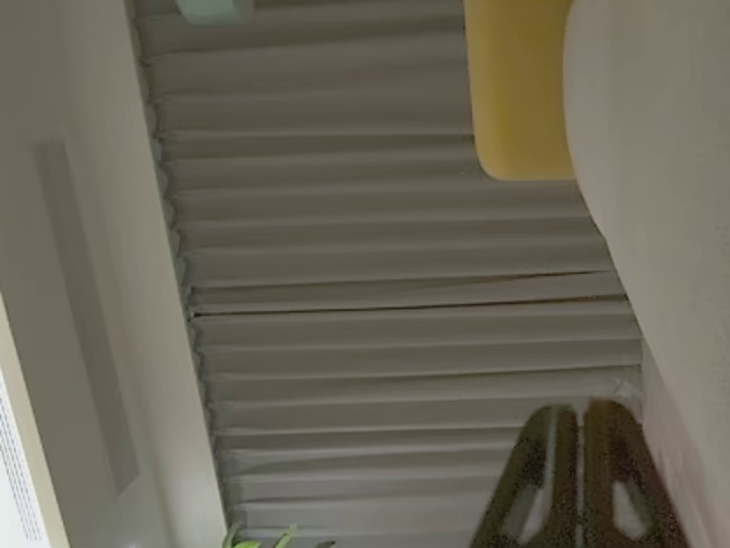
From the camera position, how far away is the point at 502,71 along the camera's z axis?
2793mm

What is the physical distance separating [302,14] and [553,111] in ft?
4.511

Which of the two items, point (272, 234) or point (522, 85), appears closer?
point (522, 85)

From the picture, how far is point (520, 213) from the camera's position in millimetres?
3779

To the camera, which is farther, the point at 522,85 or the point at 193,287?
the point at 193,287

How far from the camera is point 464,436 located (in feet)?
13.341

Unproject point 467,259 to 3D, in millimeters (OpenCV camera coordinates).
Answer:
(453, -69, 3869)

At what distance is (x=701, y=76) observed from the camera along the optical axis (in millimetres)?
630

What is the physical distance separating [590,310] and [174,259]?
1829 millimetres

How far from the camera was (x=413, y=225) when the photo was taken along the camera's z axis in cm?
388.3

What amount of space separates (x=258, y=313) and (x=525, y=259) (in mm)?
1228

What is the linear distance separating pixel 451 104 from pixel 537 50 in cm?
100.7

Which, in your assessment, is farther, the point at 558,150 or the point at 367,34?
the point at 367,34

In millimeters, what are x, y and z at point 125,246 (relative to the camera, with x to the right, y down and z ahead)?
(-995, -103, 4077)

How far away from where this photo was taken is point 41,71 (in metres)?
3.766

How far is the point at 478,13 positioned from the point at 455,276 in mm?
1392

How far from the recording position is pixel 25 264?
3599 millimetres

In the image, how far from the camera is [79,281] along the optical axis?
3939 mm

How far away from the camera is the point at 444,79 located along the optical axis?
371.5 centimetres

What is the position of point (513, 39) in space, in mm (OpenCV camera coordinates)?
(463, -731, 2745)

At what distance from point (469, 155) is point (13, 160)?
5.604 feet
